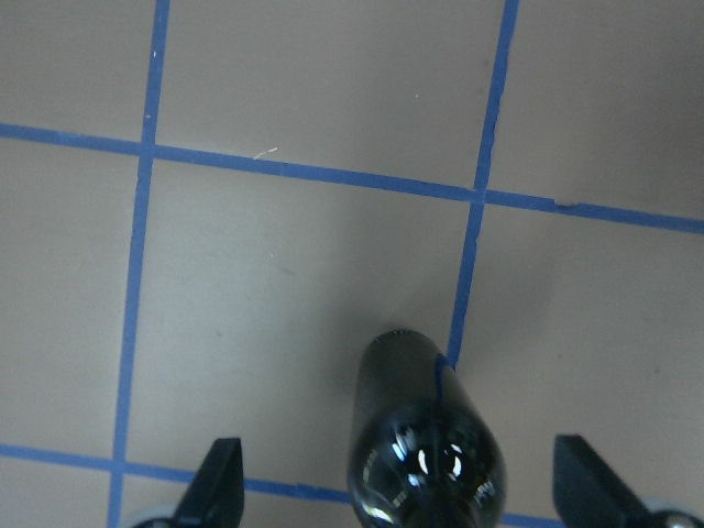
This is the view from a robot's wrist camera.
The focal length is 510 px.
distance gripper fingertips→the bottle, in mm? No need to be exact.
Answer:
~55 millimeters
